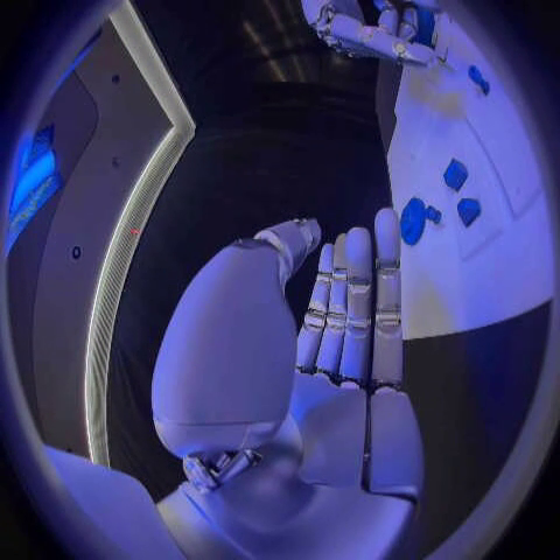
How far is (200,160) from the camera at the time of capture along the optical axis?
1.157m

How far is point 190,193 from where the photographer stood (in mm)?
1063

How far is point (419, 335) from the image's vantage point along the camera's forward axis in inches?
6.51

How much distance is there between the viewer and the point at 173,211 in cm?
106.4

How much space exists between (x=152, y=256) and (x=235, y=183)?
80.9cm

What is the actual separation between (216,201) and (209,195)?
0.099m

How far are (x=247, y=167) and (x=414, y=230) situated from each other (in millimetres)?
1068

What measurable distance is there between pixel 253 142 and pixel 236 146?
160 millimetres

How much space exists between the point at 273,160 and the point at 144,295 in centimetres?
124.0

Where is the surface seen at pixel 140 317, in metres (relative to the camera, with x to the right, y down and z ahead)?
(-1.056, 0.231, 0.893)

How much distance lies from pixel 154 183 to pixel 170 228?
1.984 ft

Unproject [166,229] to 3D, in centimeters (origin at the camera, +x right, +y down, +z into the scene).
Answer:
(-91.1, -32.1, 103.5)

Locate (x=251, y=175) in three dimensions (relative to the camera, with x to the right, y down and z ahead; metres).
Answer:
(-0.196, -0.553, 0.950)

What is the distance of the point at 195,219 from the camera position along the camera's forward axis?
38.37 inches

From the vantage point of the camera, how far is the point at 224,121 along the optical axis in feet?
4.078

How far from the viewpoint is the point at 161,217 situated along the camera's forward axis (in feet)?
3.580

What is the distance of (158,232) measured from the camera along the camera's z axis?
3.461 ft

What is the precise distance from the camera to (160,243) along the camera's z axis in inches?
40.03
